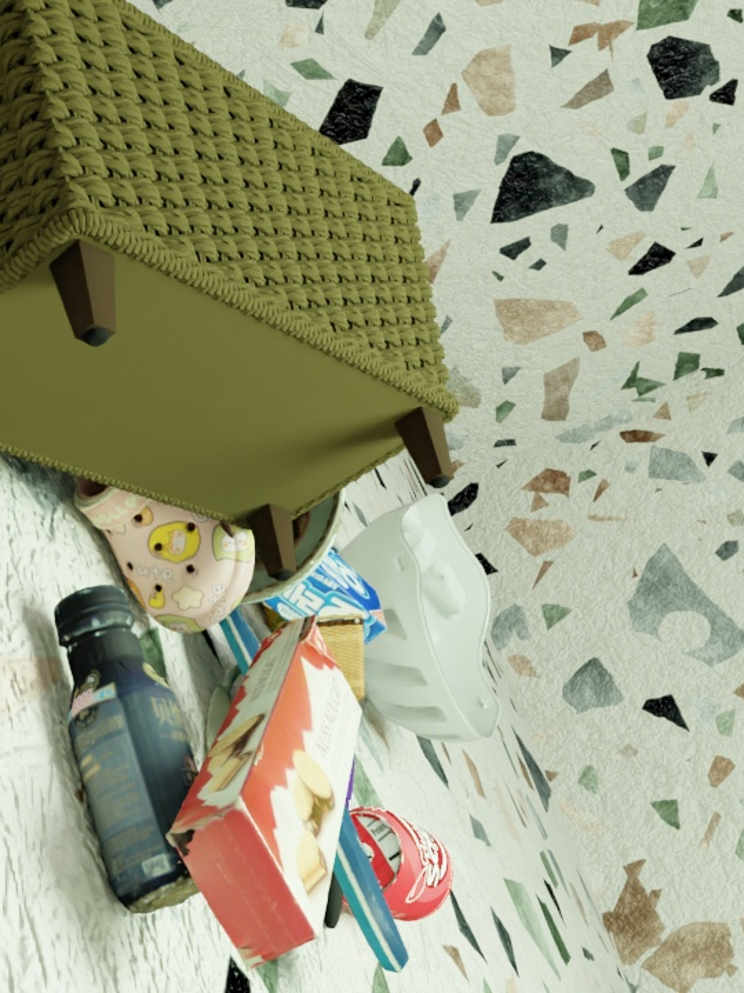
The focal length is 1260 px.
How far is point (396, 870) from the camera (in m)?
0.925
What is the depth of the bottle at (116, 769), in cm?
62.8
